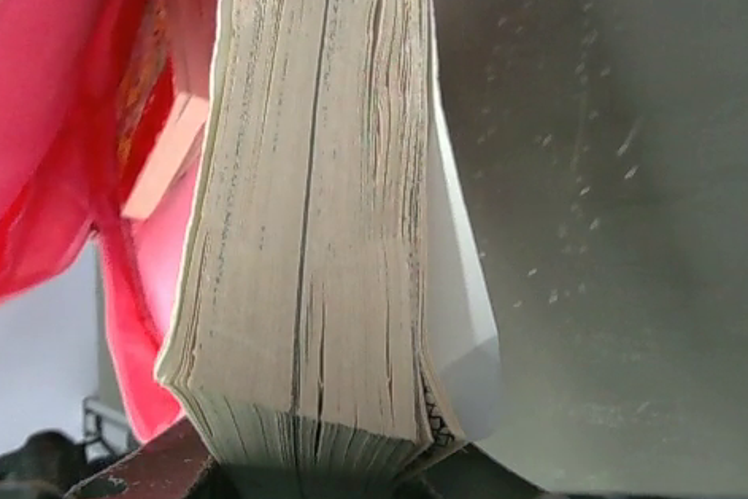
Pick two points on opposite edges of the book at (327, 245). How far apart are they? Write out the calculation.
Real size ≈ 4.2 cm
Endpoints: (186, 245), (474, 245)
Size in the image = 474 − 186 = 288 px
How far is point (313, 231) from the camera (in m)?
0.09
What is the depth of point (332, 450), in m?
0.08
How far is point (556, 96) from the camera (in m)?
0.25
